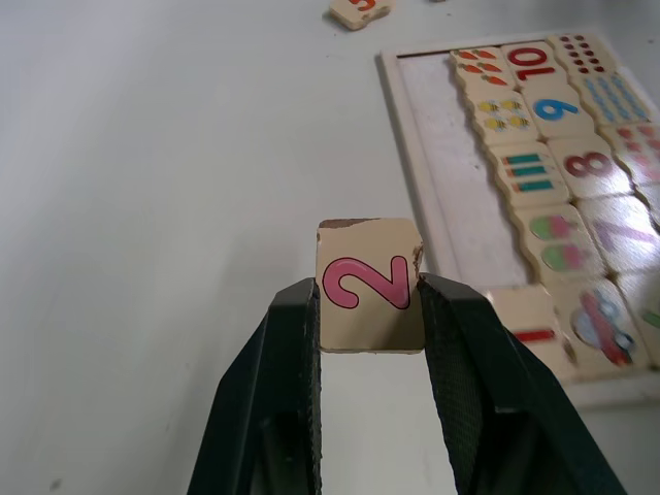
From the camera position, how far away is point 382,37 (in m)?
0.239

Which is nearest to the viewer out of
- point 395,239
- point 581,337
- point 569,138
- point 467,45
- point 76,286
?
point 395,239

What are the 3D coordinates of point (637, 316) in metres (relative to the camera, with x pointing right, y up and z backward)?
(0.114, -0.026, -0.150)

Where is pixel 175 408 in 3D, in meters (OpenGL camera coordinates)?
(-0.056, -0.058, -0.144)

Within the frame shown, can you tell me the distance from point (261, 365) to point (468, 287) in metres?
0.048

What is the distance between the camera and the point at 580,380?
0.461 feet

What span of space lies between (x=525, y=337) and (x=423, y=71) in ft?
0.495

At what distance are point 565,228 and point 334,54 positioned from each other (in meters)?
0.156

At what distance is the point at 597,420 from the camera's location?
0.137 meters

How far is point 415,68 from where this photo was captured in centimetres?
22.4

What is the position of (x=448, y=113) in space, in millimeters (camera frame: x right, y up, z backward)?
(59, 68, -206)

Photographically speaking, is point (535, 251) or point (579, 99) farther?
point (579, 99)

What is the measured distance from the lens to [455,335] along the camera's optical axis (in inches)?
2.91

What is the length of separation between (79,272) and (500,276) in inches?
6.91

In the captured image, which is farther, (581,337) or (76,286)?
(76,286)

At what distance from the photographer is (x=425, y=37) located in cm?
23.9

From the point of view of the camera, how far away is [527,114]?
0.200 m

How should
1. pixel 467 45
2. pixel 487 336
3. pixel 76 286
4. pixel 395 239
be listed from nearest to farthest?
pixel 487 336
pixel 395 239
pixel 76 286
pixel 467 45

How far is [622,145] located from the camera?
0.619ft

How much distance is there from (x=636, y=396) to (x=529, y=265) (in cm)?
5.7

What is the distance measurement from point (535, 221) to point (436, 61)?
0.367ft

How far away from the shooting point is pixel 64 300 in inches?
6.53

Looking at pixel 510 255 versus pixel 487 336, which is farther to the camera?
pixel 510 255
